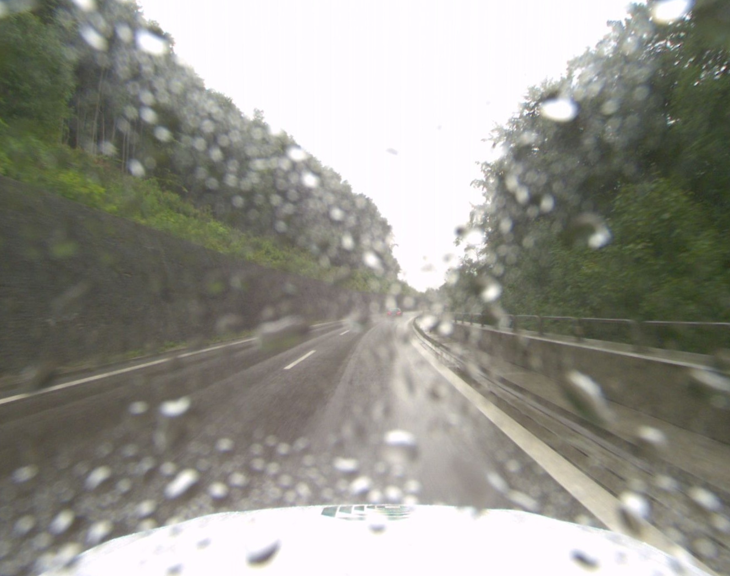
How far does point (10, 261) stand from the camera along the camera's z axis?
12.8 metres

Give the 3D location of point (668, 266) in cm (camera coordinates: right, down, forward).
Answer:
(909, -64, 1613)

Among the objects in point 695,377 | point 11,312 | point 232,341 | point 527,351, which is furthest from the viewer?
point 232,341

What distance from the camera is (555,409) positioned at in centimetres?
743

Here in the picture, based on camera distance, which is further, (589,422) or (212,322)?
(212,322)

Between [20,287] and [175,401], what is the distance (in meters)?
6.92

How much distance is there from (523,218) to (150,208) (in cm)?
3084

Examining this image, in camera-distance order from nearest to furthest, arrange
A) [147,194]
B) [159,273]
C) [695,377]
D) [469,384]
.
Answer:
[695,377] < [469,384] < [159,273] < [147,194]

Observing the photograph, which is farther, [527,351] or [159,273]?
[159,273]

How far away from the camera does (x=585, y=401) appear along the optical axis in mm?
7509

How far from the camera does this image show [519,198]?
47694 millimetres

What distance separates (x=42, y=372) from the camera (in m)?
12.1

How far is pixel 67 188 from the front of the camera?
679 inches

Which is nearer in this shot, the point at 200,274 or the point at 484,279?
the point at 200,274

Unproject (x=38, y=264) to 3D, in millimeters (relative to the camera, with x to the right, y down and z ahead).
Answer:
(-8573, -587, 13882)

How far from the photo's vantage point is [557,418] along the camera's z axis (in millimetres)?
7040

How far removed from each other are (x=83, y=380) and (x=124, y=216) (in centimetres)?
1271

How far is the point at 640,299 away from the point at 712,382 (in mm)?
13341

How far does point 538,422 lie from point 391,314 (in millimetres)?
55607

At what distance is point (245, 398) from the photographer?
9.06m

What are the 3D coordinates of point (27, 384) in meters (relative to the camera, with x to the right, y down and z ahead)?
(-6.86, 1.94, 10.67)

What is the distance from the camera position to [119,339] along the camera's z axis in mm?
16660

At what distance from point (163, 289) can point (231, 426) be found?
16.4m
